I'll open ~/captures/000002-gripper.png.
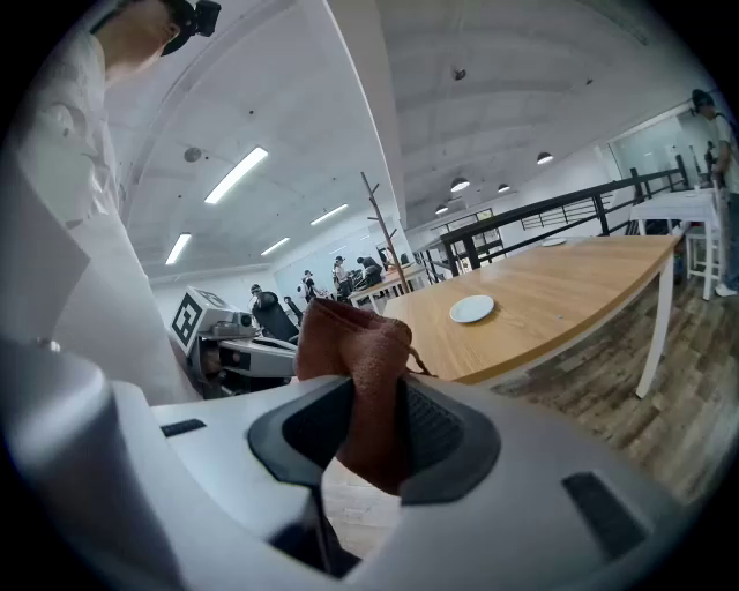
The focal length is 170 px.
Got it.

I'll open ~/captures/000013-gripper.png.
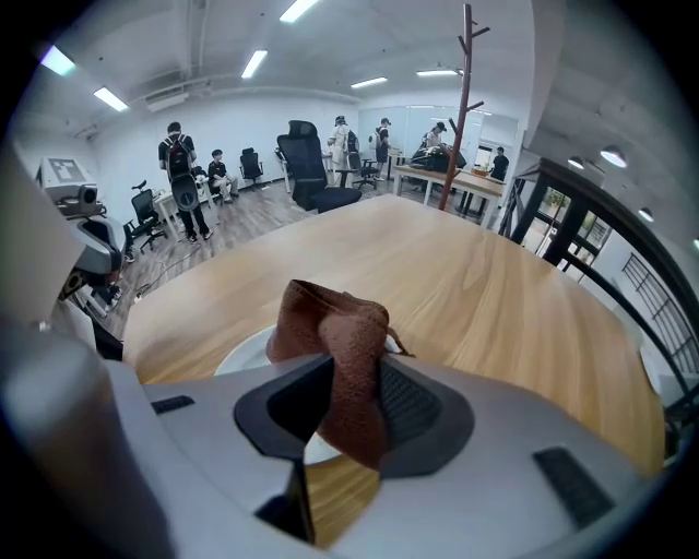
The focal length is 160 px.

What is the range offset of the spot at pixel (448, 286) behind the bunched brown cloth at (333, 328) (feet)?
0.4 ft.
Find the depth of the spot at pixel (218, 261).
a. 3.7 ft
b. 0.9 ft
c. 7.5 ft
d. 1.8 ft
b. 0.9 ft
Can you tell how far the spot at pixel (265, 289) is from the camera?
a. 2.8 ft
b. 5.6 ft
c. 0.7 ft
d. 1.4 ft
c. 0.7 ft
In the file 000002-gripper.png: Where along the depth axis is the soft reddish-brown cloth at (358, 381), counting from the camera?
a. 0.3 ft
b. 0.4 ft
a. 0.3 ft
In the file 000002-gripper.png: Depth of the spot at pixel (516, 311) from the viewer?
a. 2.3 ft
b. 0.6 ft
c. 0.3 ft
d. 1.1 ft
d. 1.1 ft
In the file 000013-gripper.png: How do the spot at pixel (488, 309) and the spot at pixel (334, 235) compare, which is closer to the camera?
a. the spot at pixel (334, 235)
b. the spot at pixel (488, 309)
b. the spot at pixel (488, 309)
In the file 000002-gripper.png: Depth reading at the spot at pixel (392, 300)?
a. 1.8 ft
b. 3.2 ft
b. 3.2 ft
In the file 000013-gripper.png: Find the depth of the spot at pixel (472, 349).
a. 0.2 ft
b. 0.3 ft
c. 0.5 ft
c. 0.5 ft
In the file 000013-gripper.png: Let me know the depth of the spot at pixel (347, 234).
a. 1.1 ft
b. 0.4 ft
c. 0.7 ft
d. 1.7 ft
a. 1.1 ft
